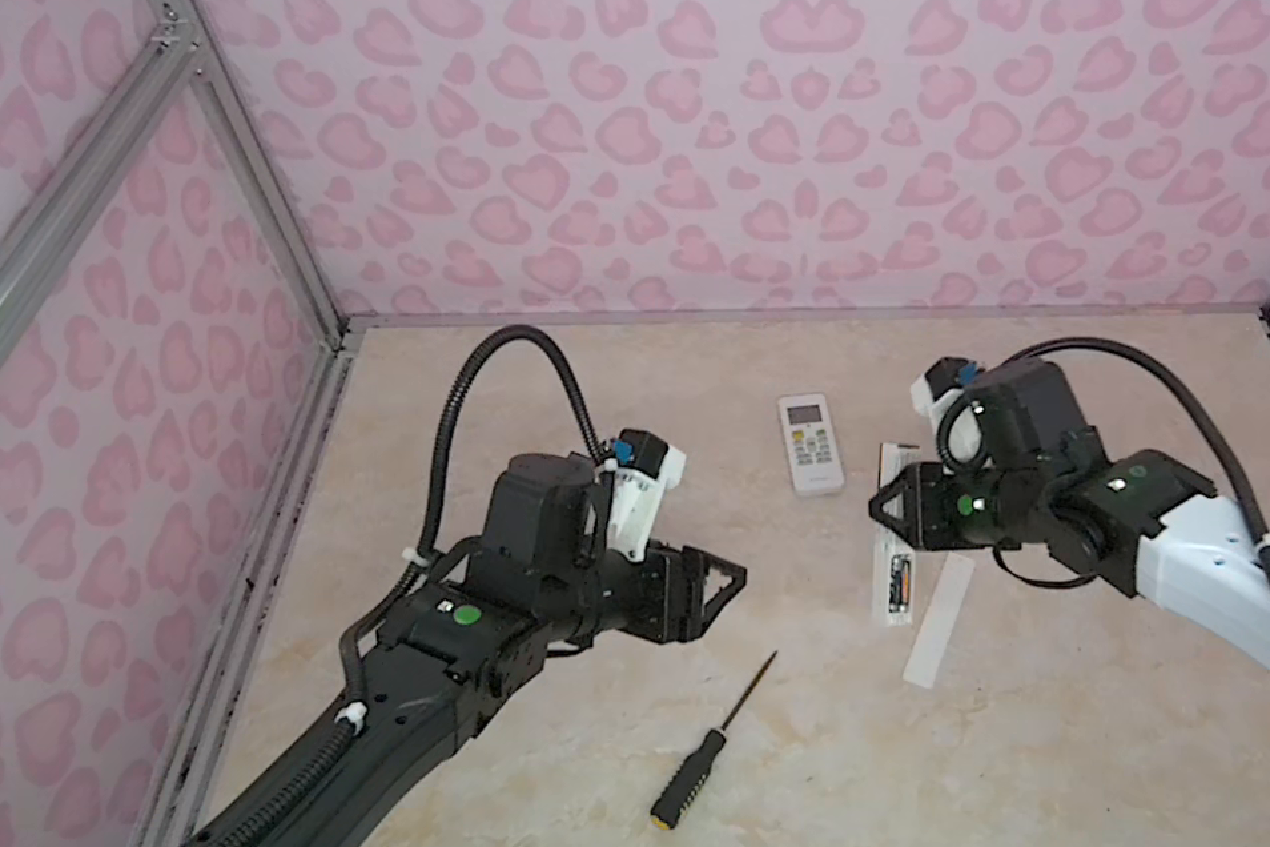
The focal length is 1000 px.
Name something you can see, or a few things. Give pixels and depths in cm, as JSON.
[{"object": "black handled screwdriver", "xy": [690, 781], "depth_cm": 85.3}, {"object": "white remote", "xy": [810, 433], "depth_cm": 110.0}, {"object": "aluminium diagonal frame bar", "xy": [71, 187], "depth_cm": 77.5}]
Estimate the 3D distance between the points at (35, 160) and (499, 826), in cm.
65.4
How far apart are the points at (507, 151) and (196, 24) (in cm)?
30.6
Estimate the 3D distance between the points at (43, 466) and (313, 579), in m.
0.28
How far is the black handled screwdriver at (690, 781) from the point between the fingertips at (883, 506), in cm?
28.7
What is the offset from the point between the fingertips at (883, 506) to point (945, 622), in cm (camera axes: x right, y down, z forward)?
7.6, 12.5, 12.1
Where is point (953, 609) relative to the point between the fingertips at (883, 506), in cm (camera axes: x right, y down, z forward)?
8.5, 11.3, 12.7
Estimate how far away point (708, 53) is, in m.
1.00
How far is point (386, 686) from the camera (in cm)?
53.5
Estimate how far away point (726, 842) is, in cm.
84.1
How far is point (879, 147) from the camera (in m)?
1.08
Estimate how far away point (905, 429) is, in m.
1.13
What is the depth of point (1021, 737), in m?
0.90
